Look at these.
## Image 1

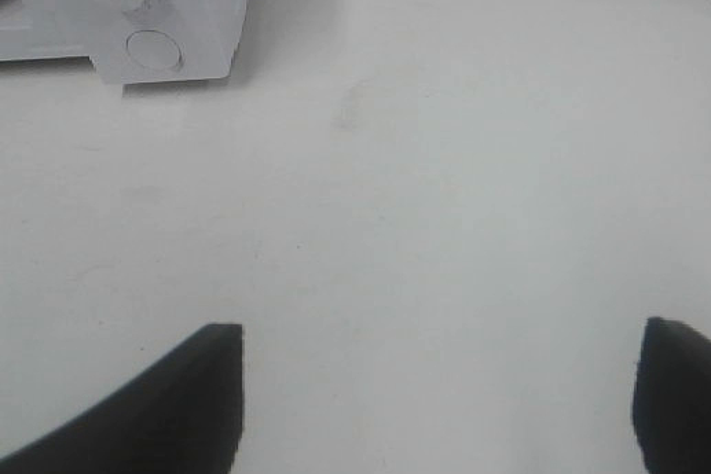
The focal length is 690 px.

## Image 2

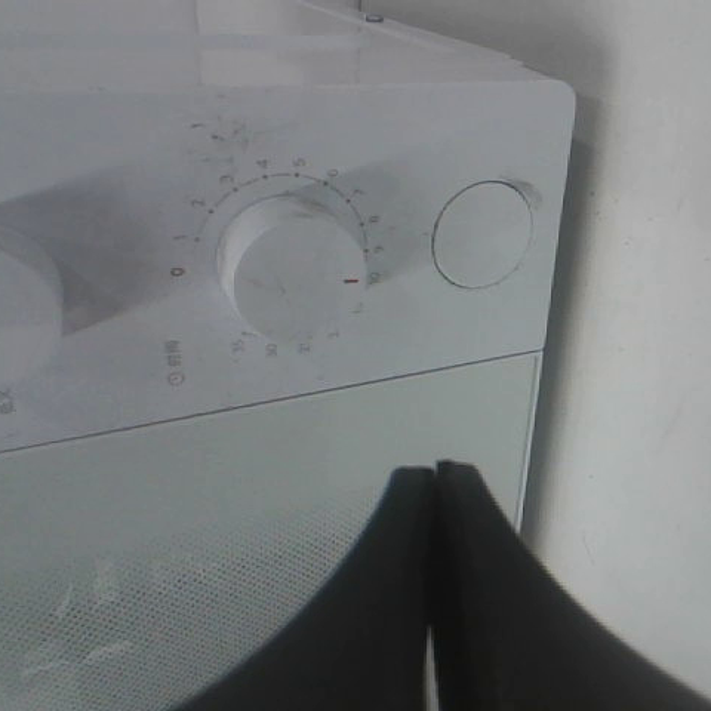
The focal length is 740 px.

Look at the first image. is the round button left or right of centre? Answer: left
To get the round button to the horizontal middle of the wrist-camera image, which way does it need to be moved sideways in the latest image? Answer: left
